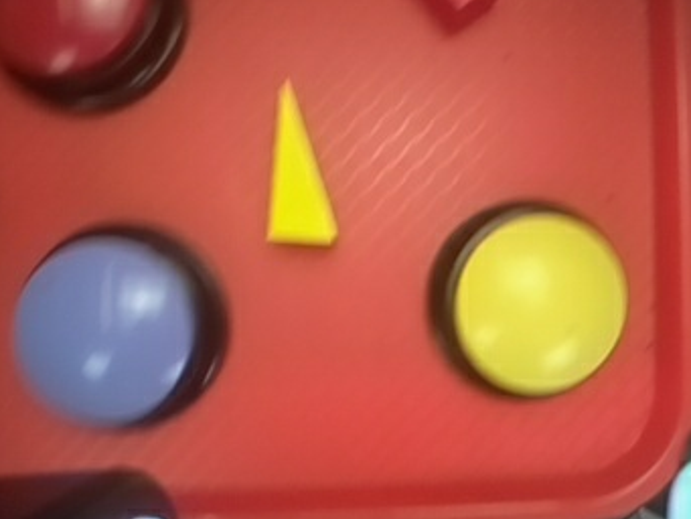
Can you estimate how wide the yellow button near (538, 297) actually is? Tell me briefly.
The yellow button near (538, 297) is roughly 2.8 in across.
Find the distance between the yellow button near (538, 297) and the red tray near (335, 428). Use a full sentence.
Measured point to point, the yellow button near (538, 297) and the red tray near (335, 428) are 4.2 in apart.
